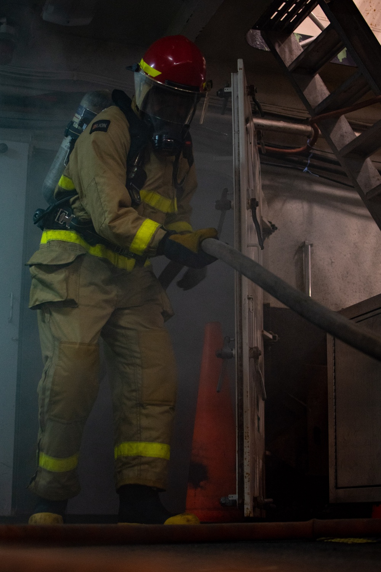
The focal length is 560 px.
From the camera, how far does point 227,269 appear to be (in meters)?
3.86

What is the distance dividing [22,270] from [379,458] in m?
2.25

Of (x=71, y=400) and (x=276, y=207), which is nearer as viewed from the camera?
(x=71, y=400)

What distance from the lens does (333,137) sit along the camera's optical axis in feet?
11.0

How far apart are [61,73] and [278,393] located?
2.43 metres

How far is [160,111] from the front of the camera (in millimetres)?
2594

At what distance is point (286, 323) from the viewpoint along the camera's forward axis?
368 cm

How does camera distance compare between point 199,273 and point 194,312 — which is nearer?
point 199,273

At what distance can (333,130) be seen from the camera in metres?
3.36

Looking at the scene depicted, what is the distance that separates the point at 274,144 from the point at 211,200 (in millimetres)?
626

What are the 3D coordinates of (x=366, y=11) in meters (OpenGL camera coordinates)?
(1.20, 1.88, -3.83)

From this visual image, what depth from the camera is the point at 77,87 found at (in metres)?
3.59

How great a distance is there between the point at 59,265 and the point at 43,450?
0.78 m

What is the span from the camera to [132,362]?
255 centimetres

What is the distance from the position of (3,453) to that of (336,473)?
1809mm

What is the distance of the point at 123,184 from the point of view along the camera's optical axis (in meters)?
2.45

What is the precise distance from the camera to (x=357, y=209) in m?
4.20

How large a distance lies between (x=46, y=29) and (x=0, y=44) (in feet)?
1.28

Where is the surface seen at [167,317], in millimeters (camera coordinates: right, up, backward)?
(-117, -161, -2830)

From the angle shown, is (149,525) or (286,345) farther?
(286,345)

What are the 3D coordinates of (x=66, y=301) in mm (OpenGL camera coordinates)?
(-539, -65, -2430)

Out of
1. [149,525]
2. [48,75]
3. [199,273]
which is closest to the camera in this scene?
[149,525]

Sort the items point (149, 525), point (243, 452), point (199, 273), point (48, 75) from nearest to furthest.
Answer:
1. point (149, 525)
2. point (243, 452)
3. point (199, 273)
4. point (48, 75)
